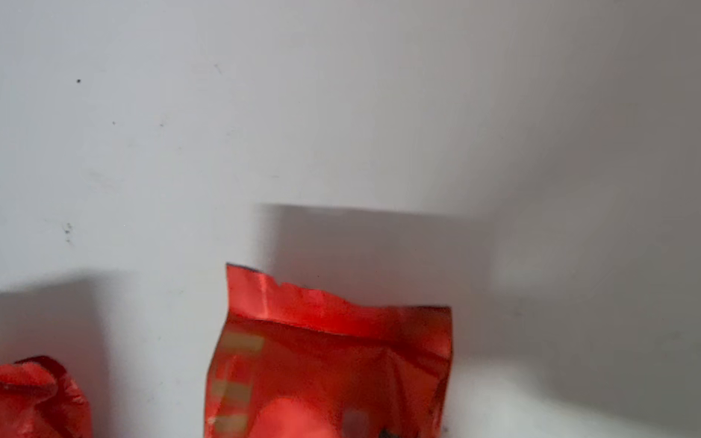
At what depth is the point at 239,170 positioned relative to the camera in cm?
13.3

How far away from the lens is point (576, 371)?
0.352 feet

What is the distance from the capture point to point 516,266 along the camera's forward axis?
110 mm

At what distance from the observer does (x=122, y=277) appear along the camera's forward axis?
0.15 m

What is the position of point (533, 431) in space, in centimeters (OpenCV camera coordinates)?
(4.2, 4.4, 11.2)

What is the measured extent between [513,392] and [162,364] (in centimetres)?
9.5

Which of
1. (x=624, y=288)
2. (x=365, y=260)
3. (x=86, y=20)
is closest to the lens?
(x=624, y=288)

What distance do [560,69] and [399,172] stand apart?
4.1cm

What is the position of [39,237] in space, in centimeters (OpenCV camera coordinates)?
(-9.2, 0.5, 16.1)

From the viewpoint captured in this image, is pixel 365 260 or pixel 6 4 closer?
pixel 365 260

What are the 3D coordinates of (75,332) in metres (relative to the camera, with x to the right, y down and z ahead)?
(-0.079, 0.030, 0.159)

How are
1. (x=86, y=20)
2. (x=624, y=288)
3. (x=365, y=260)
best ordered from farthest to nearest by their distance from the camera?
1. (x=86, y=20)
2. (x=365, y=260)
3. (x=624, y=288)

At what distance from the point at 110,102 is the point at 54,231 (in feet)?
0.14

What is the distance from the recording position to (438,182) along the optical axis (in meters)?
0.11

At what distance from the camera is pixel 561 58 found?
0.334 ft

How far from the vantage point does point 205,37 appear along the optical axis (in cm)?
13.3

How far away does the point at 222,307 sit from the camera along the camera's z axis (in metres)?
0.14

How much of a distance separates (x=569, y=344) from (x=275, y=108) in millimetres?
86

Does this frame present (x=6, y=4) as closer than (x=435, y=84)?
No

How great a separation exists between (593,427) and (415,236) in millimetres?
55

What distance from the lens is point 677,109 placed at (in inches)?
3.71

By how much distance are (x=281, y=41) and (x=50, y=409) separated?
0.11m

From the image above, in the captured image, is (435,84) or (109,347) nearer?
(435,84)
